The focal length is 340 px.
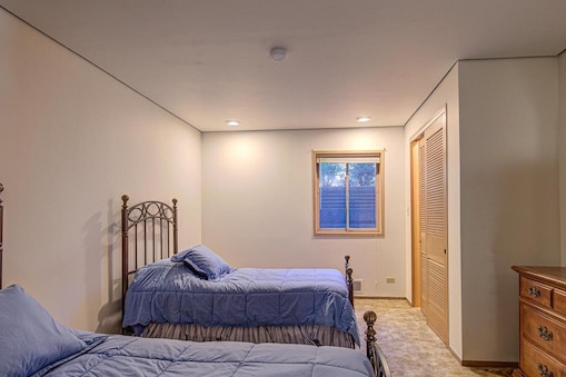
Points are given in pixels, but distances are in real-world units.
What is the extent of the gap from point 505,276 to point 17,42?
3.94m

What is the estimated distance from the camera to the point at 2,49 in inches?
87.0

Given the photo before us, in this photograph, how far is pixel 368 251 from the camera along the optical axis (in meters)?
4.97

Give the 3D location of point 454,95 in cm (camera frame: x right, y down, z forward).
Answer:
(152, -82, 295)

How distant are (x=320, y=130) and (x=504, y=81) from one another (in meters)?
2.70

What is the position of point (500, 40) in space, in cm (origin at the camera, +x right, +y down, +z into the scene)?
(165, -111, 251)

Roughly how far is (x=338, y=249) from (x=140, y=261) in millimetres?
2730

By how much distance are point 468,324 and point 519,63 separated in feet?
7.33

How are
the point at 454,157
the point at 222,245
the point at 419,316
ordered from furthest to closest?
1. the point at 222,245
2. the point at 419,316
3. the point at 454,157

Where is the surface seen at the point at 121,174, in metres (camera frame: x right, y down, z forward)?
(-1.53, -0.13, 3.32)

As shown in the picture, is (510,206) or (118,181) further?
(118,181)

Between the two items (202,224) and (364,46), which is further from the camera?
(202,224)

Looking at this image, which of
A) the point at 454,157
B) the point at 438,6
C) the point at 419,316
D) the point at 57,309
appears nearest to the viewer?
the point at 438,6

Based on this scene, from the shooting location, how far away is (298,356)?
5.08 ft

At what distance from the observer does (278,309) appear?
286cm

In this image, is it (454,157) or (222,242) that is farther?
(222,242)

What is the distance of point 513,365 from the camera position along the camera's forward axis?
264 cm

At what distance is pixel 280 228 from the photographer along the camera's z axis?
16.9 ft

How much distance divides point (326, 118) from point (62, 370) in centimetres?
389

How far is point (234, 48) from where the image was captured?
268cm

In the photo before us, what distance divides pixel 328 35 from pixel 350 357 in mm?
2097

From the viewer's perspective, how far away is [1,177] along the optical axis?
2.15m

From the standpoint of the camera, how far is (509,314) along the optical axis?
267 centimetres
